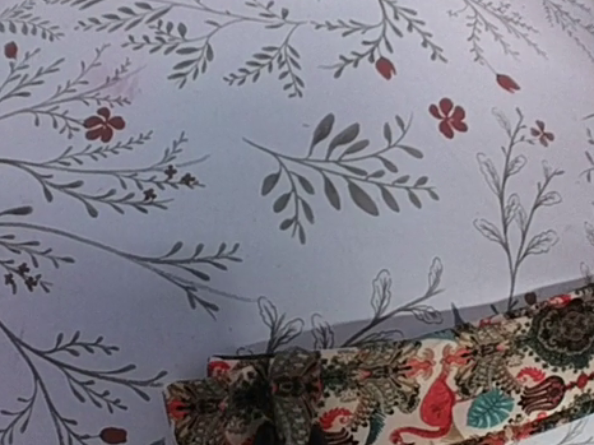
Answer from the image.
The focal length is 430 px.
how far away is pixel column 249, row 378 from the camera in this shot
around 11 centimetres
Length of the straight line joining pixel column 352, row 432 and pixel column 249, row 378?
around 3 centimetres
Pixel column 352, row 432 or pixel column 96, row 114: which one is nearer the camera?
pixel column 352, row 432
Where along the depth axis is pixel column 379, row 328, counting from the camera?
around 13 centimetres
